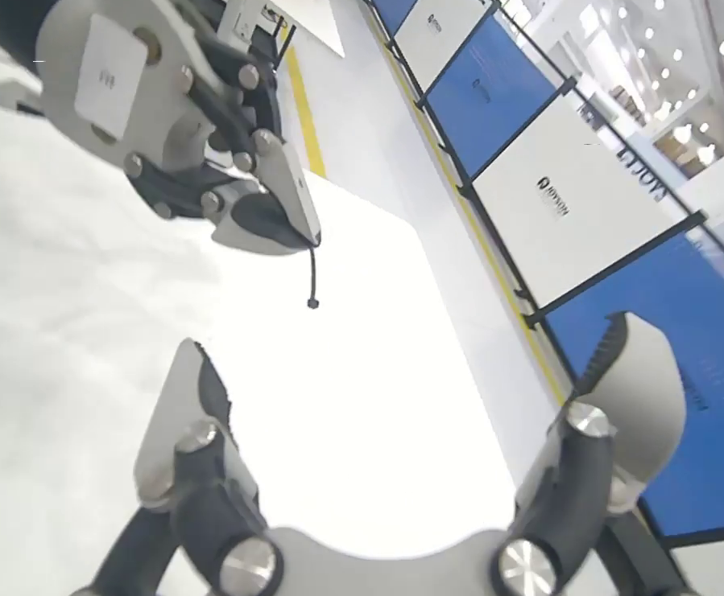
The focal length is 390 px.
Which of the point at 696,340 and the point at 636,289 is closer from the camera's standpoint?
the point at 696,340

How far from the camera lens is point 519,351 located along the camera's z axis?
2065mm

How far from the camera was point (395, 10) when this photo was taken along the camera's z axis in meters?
4.321

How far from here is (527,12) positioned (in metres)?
5.257

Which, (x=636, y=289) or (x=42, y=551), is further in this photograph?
(x=636, y=289)

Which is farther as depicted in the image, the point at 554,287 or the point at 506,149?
the point at 506,149

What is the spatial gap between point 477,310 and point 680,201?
124.7cm

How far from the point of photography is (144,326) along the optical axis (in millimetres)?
308

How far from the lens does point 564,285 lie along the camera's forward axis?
2292 mm

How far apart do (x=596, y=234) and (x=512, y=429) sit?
1.398m

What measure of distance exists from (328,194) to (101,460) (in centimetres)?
46.1

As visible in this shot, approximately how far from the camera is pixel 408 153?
2805 millimetres

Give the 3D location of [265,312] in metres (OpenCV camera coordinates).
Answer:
(-0.095, 0.017, 0.386)

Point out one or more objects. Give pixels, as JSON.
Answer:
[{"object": "thin black zip tie", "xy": [313, 276]}]

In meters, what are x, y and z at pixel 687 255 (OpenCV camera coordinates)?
(1.753, -0.227, 1.787)

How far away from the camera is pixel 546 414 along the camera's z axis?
6.060 feet

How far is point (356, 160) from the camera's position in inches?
87.99

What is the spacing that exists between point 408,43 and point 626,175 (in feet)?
9.696
